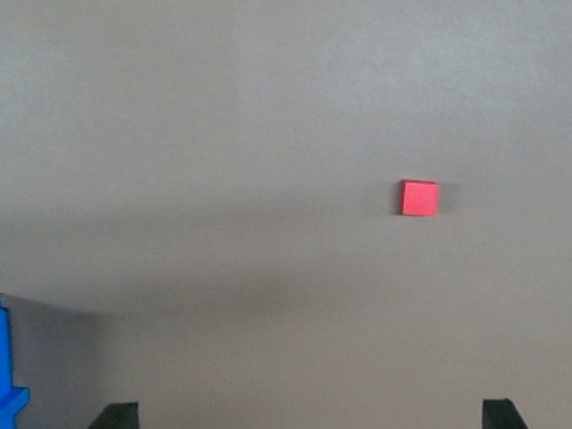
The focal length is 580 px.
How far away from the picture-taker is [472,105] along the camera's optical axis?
24.26 inches

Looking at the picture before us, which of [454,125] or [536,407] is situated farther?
[536,407]

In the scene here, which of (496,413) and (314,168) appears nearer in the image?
(496,413)

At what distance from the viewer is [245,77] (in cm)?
64.1

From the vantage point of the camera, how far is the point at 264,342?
69.1 cm

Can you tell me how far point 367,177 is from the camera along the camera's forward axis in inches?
25.35

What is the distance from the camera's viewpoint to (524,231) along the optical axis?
633 mm

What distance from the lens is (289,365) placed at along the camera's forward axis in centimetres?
69.3

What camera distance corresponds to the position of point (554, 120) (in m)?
0.608

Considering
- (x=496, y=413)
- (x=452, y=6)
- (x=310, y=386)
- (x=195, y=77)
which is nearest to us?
(x=496, y=413)

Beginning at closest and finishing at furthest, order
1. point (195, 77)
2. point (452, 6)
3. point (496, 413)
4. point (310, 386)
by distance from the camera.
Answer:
point (496, 413), point (452, 6), point (195, 77), point (310, 386)

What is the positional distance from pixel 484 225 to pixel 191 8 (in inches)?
15.81

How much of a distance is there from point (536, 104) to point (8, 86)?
0.585 m

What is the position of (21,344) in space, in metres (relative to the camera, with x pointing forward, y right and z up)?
(0.727, -0.310, -0.153)

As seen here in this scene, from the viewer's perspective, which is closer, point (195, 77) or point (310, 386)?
point (195, 77)

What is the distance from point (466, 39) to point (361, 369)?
394 mm

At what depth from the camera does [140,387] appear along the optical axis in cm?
71.9

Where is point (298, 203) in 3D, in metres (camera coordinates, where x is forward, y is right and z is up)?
(0.658, 0.015, 0.013)

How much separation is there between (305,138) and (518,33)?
0.846ft

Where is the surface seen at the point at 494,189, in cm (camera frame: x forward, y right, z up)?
(62.9, 23.4, 2.8)

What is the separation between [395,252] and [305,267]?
0.342ft

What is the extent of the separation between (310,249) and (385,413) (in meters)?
0.218

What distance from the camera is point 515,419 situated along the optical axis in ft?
0.426
